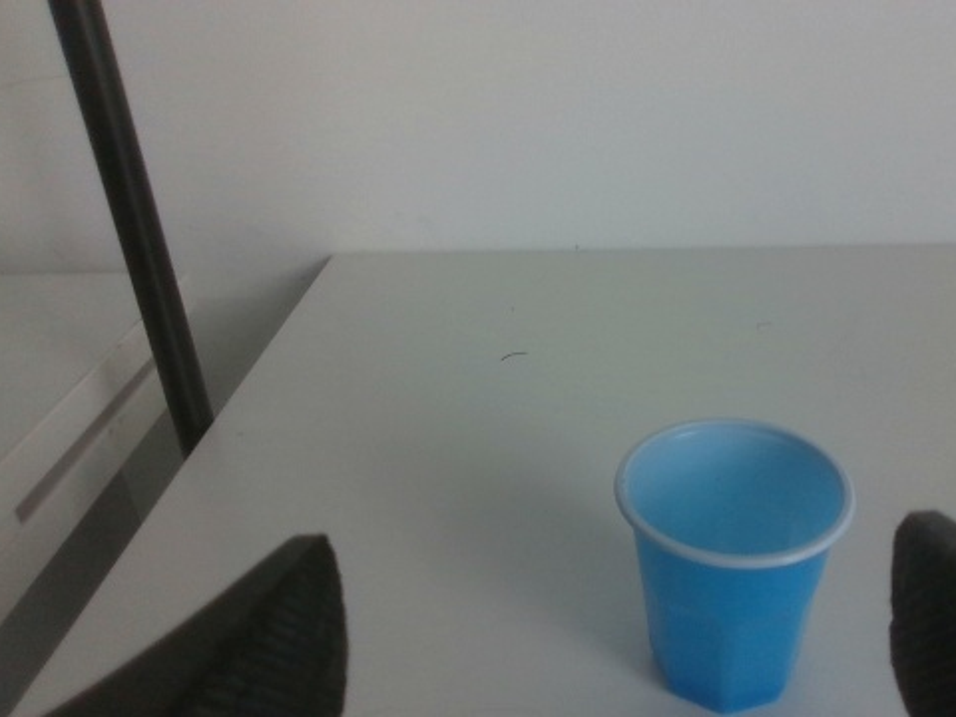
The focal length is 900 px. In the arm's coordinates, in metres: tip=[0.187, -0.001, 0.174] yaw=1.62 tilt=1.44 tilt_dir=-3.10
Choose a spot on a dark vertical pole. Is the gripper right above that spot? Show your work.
Dark vertical pole: pixel (134, 220)
Going straight down, the gripper lands: below the picture
Error right in the picture ≈ -0.216 m
Error up in the picture ≈ 0.314 m
Picture right, in the arm's axes = (cos(yaw), sin(yaw)) = (cos(1.62), sin(1.62)) = (-0.049, 0.999)
Picture up, in the arm's axes = (-sin(yaw), cos(yaw)) = (-0.999, -0.049)
Move = error right · picture right + error up · picture up = -0.216 · (-0.049, 0.999) + 0.314 · (-0.999, -0.049) = (-0.303, -0.231) m
New position = tip + move = (0.187, -0.001) + (-0.303, -0.231) = (-0.116, -0.232) m
Distance to move = √((-0.303)² + (-0.231)²) = 0.381 m
Lined up (within 0.02 m)? 0.381 ≥ 0.02, so no
